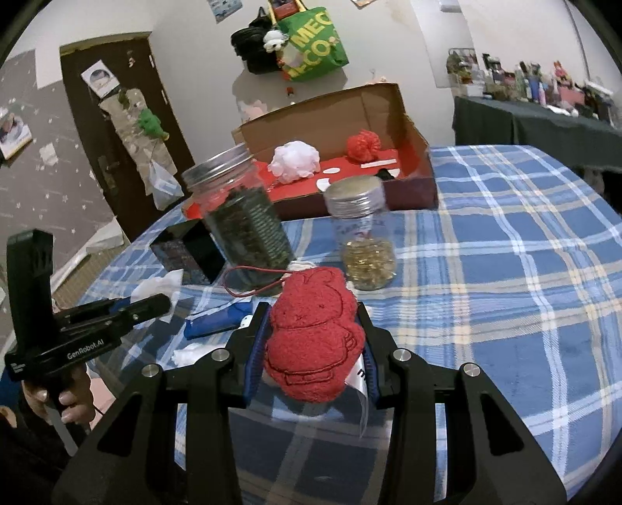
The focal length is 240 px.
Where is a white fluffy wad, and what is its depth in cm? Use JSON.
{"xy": [296, 160], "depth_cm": 40.0}
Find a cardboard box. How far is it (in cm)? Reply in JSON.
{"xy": [322, 121], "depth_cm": 43.9}
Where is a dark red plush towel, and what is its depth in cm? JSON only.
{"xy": [316, 342], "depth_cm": 8.3}
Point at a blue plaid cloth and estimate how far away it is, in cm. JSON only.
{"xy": [508, 281], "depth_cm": 13.0}
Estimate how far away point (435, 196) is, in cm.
22.5
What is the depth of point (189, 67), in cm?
115.7
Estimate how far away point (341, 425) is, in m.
0.102
